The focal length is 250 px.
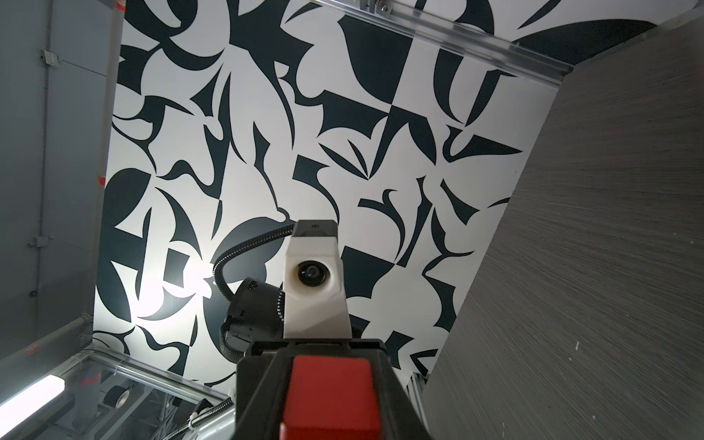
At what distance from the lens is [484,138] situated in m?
0.545

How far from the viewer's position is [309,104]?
0.545 m

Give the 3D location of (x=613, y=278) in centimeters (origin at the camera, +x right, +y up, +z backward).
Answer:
(31.5, -6.1, -28.1)

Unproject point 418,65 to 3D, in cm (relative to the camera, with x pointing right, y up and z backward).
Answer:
(17.0, 31.0, -52.1)

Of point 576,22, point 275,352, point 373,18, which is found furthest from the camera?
point 373,18

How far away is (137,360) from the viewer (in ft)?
2.365

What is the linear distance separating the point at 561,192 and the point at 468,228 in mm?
213

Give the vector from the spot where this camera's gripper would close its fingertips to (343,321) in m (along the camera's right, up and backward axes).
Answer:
(0.005, -0.012, -0.071)

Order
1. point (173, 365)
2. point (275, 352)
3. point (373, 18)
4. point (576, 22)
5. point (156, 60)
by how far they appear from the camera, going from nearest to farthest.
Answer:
1. point (275, 352)
2. point (576, 22)
3. point (373, 18)
4. point (156, 60)
5. point (173, 365)

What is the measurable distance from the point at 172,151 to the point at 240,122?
184 millimetres

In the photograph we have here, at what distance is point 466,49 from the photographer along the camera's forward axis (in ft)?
1.649

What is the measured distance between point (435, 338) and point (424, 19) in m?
0.688

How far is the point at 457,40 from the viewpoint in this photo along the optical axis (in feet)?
1.622

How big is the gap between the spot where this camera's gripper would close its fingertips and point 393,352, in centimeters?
66.0

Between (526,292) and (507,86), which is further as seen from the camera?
(507,86)

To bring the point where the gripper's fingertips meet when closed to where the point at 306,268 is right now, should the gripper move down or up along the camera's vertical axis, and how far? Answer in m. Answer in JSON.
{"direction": "up", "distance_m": 0.024}

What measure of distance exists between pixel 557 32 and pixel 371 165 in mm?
381

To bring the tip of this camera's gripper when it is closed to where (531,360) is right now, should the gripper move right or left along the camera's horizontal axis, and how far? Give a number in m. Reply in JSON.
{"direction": "right", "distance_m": 0.275}

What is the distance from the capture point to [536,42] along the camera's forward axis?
0.456 metres

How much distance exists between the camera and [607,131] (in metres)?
0.344

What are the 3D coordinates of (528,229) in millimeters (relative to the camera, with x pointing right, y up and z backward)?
(333, -13, -430)

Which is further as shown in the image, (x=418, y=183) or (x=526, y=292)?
(x=418, y=183)

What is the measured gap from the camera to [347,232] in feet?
1.999

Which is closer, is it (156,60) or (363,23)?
(363,23)

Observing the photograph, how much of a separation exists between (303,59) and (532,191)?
51.4 centimetres

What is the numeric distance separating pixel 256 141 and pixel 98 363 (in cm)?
77.9

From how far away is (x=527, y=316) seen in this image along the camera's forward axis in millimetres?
377
